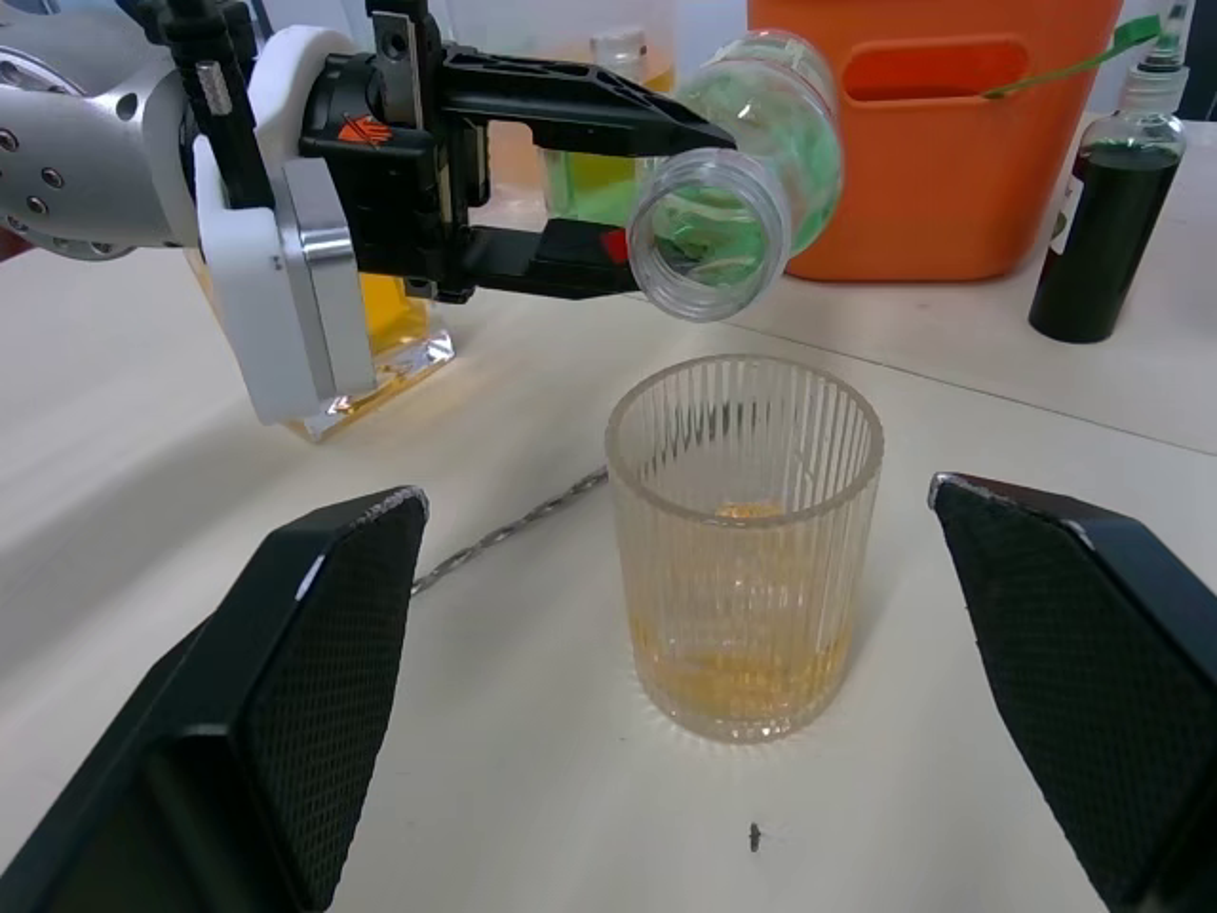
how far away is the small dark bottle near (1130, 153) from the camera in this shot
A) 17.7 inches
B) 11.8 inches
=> B
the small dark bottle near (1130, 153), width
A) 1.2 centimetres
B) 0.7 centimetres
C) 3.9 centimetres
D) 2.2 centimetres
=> C
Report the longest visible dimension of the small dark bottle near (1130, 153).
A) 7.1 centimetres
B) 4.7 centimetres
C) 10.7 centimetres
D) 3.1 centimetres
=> C
